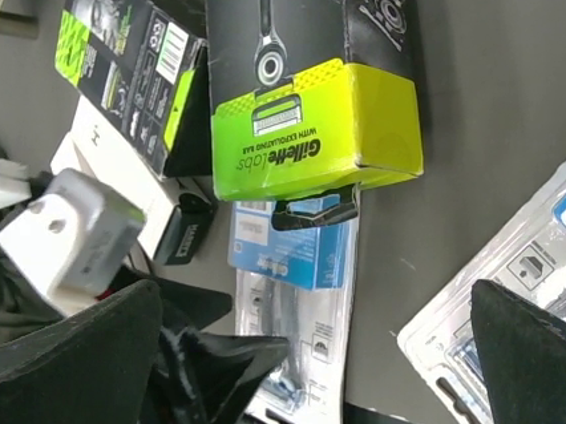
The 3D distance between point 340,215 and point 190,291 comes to 13.8cm.
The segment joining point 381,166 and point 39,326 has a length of 52.9cm.
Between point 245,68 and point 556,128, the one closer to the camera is point 556,128.
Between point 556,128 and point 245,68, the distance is 15.1cm.
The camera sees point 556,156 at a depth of 22.1cm.
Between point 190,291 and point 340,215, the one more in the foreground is point 340,215.
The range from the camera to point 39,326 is 61.6cm.
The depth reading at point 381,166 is 22.3cm.
